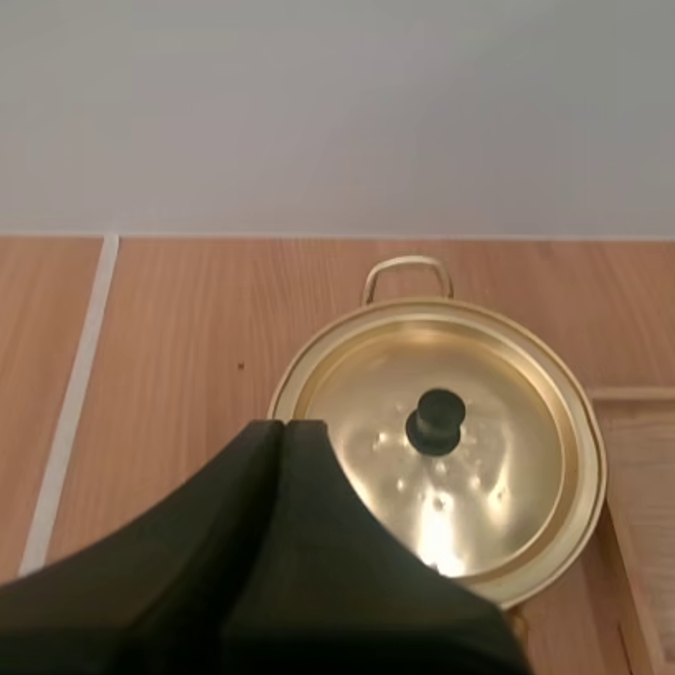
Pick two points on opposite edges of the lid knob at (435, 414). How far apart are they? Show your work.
Real size: about 3.2 cm
Endpoints: (435, 390), (435, 454)
Size in the image = 454 - 390 = 64 px
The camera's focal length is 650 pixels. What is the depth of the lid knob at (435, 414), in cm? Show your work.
Distance = focal length * real size / size in the image = 650 * 3.2 / 64 = 32.5 cm
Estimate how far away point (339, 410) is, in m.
0.334
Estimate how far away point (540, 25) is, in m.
0.368
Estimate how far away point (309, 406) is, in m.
0.337
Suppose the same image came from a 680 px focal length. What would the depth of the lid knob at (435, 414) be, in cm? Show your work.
Distance = focal length * real size / size in the image = 680 * 3.2 / 64 = 34.0 cm
